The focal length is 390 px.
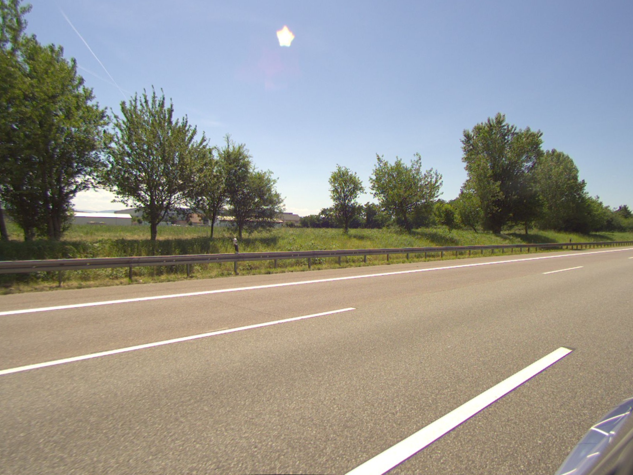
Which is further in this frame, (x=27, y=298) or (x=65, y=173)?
(x=65, y=173)

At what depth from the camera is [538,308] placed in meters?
8.28

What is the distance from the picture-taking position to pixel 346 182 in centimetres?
3025

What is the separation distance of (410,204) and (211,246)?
21629mm

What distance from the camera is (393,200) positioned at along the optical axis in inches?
1330

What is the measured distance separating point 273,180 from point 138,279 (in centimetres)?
1307

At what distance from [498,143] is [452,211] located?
1523cm

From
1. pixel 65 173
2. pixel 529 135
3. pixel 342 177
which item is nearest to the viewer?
pixel 65 173

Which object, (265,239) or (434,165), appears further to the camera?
(434,165)

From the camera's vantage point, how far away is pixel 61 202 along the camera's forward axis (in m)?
16.8

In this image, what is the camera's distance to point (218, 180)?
1842 centimetres

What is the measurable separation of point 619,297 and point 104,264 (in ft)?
44.5

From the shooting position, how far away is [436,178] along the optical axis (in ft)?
112

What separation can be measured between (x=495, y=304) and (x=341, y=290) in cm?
366

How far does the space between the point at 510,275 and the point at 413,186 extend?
814 inches

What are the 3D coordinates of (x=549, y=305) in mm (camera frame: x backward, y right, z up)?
(-8607, 4846, -1365)

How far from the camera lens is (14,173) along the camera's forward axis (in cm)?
1301

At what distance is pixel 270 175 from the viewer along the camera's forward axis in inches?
904

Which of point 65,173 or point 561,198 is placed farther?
point 561,198

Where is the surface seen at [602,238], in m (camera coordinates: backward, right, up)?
(-63.35, 43.55, -0.09)

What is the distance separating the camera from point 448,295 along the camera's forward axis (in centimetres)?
981

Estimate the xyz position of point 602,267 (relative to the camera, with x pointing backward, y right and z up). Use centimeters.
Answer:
(-1855, 1275, -129)

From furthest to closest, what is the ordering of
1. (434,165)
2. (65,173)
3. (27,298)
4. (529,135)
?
(529,135) > (434,165) > (65,173) > (27,298)
